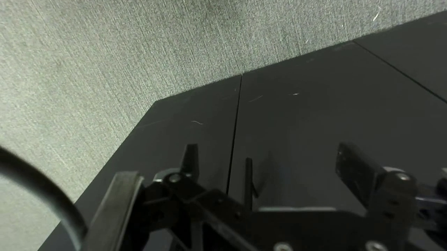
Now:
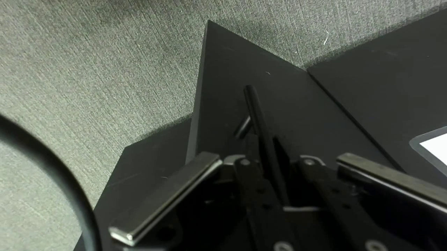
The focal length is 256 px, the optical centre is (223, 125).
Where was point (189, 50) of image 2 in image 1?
[232, 11]
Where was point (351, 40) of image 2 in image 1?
[404, 19]
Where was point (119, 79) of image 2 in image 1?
[160, 34]
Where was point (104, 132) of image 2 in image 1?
[137, 87]
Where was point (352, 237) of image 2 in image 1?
on the gripper
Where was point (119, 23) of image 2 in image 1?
out of view
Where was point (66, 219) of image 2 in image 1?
[87, 171]
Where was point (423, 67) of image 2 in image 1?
out of view
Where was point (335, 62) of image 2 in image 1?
[383, 37]
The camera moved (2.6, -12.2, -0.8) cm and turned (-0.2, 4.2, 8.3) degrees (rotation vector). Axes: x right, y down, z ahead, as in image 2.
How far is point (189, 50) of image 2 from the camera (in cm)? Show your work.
In image 1: (232, 11)
Lens distortion: small
Without the rotation = (232, 11) rotated by (0.2, -4.2, -8.3) degrees = (197, 11)
Disparity in y = 11 - 50 = -39 px
Pixels from centre = 11 - 125 = -114 px
Depth = (focal length × move down - pixels from centre × move ahead) / disparity = (256 × (-12.2) - (-114) × (-0.8)) / (-39) = (-3123.2 - 91.2) / (-39) = -3214.4 / (-39) = 82.4 cm
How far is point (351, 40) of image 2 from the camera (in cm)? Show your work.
In image 1: (404, 19)
Lens distortion: small
Without the rotation = (404, 19) rotated by (0.2, -4.2, -8.3) degrees = (361, 0)
Disparity in y = 0 - 40 = -40 px
Pixels from centre = 0 - 125 = -125 px
Depth = (focal length × move down - pixels from centre × move ahead) / disparity = (256 × (-12.2) - (-125) × (-0.8)) / (-40) = (-3123.2 - 100) / (-40) = -3223.2 / (-40) = 80.6 cm
